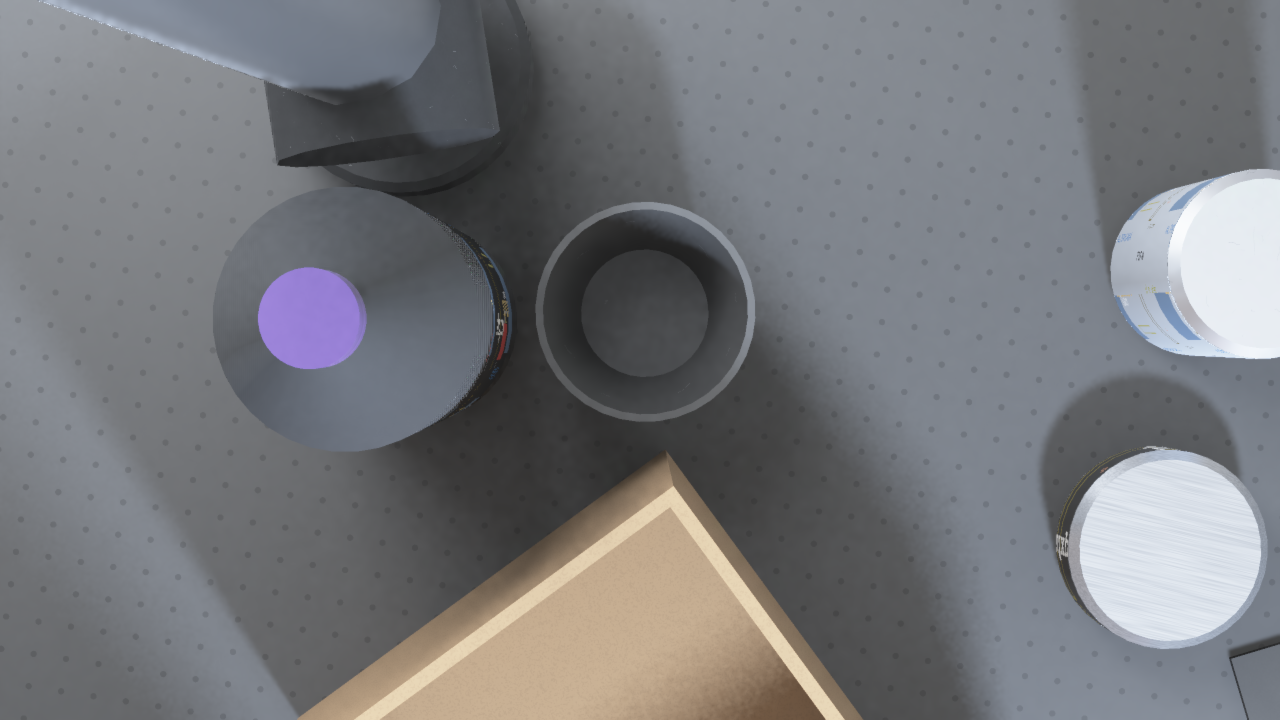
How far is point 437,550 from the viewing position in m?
0.948

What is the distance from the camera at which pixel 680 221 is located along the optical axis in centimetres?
87.3

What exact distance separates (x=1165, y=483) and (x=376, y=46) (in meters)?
0.402

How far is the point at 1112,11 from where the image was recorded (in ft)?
3.099

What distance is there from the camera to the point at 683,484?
0.845 meters

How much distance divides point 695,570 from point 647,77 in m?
0.217

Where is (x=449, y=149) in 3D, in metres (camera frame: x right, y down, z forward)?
(-0.080, -0.089, 0.910)

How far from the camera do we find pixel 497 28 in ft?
2.984

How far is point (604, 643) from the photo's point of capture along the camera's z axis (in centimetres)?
94.5

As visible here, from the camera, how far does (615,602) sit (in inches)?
37.21

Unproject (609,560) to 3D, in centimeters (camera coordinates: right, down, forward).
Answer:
(-1.3, 8.8, 94.5)

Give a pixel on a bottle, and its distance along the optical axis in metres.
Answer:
(359, 319), 0.635 metres

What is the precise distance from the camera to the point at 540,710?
946 millimetres

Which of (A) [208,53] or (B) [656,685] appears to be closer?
(A) [208,53]

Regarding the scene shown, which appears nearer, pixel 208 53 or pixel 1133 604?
pixel 208 53

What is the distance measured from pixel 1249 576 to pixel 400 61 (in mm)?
427

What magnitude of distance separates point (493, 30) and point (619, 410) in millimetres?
174

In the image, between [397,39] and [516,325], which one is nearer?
[397,39]
